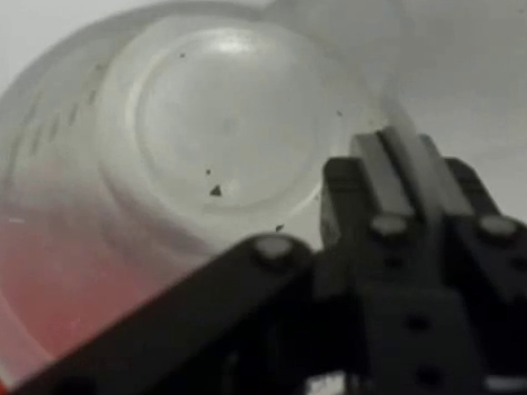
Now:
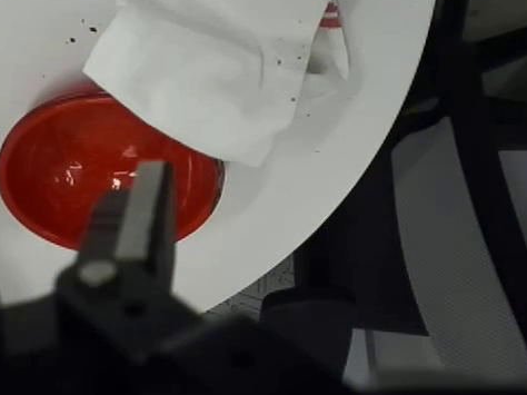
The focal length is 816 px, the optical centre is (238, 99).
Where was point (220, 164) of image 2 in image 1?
out of view
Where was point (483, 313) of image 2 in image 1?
out of view
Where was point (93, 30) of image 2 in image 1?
out of view
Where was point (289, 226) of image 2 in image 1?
out of view
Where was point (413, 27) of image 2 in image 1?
out of view
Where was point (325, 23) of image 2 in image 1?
out of view
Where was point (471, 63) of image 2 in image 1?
out of view
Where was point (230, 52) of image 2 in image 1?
out of view
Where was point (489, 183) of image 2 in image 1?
out of view
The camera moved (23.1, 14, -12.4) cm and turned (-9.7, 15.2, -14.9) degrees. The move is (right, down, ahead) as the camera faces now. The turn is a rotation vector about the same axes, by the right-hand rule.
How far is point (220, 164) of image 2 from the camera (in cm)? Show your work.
Same point in image 1: out of view, so can't triangulate
Depth ≈ 59.9 cm
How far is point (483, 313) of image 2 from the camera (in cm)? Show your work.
Same point in image 1: out of view, so can't triangulate
Depth ≈ 75.6 cm
